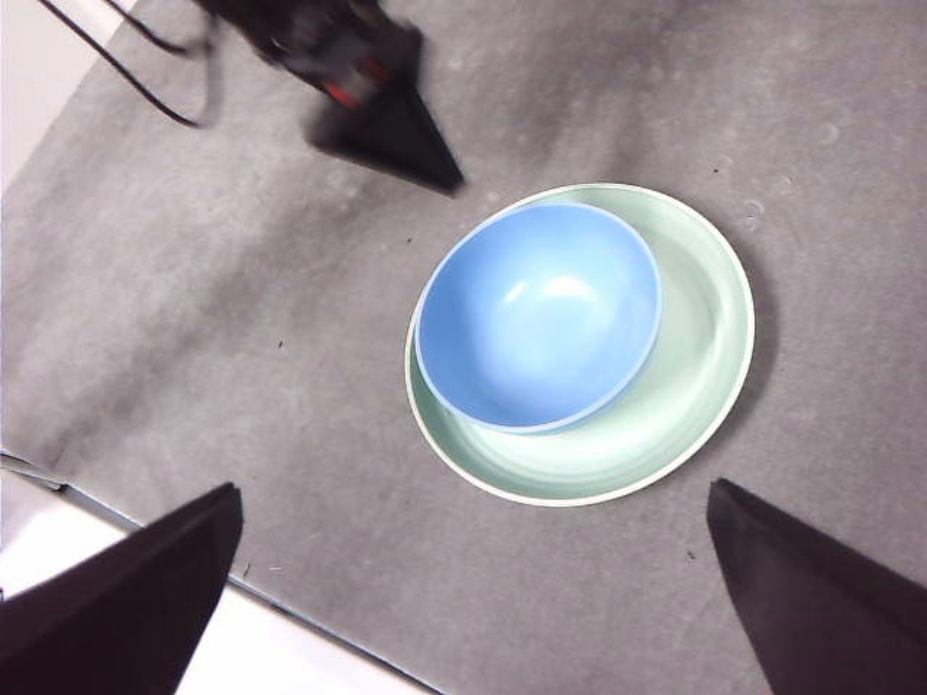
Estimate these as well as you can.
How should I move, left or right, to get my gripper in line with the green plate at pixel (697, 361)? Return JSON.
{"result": "right"}

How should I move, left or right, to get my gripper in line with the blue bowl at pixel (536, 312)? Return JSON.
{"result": "right"}

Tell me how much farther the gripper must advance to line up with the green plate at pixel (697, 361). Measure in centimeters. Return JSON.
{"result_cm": 22.5}

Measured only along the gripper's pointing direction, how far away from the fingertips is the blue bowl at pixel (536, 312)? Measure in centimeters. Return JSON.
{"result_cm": 28.6}

